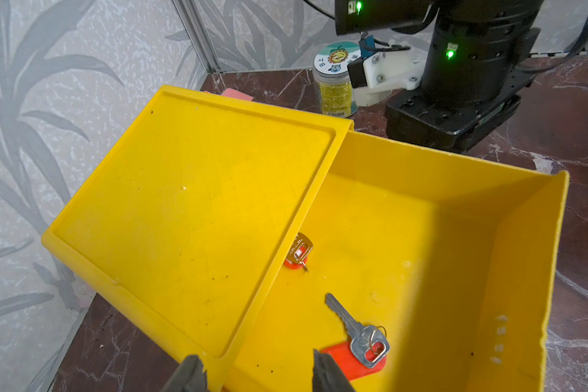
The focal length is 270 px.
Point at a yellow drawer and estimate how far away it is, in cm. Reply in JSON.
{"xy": [519, 309], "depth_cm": 14.5}
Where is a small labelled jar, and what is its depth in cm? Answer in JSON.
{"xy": [333, 80], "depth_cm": 42.5}
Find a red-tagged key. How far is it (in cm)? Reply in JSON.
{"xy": [360, 347], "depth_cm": 18.9}
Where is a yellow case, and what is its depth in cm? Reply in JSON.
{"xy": [198, 210], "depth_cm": 19.9}
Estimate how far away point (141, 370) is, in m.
0.385
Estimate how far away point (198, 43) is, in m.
0.664
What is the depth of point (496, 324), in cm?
16.2
